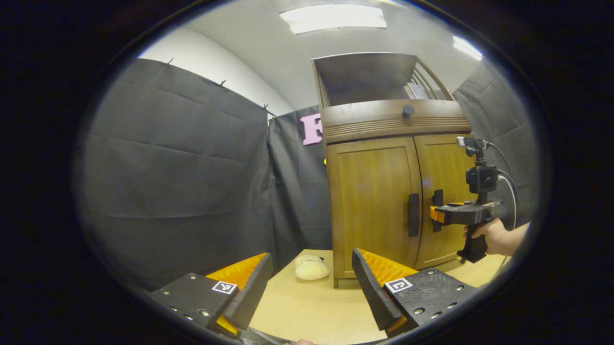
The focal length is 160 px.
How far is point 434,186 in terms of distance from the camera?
388mm

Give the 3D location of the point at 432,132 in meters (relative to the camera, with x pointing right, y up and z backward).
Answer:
(0.456, 0.173, -0.399)

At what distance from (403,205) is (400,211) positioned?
0.081 feet

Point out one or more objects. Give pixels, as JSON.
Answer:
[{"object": "tabletop", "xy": [307, 311]}]

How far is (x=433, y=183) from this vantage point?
1.279 ft

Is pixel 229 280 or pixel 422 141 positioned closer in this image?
pixel 229 280

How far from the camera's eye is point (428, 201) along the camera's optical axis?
15.47 inches

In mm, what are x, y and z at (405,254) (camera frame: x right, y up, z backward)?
(369, -339, -411)

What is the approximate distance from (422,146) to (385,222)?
1.077 feet

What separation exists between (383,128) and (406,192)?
0.263 meters

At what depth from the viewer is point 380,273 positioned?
0.299ft

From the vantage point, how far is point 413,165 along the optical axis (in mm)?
431

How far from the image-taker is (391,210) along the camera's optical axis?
0.454 metres

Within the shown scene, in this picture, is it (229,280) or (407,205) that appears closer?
(229,280)

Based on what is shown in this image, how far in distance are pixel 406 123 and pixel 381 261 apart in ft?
1.725

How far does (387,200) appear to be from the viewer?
0.461m

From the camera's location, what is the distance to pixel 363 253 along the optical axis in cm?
13.0
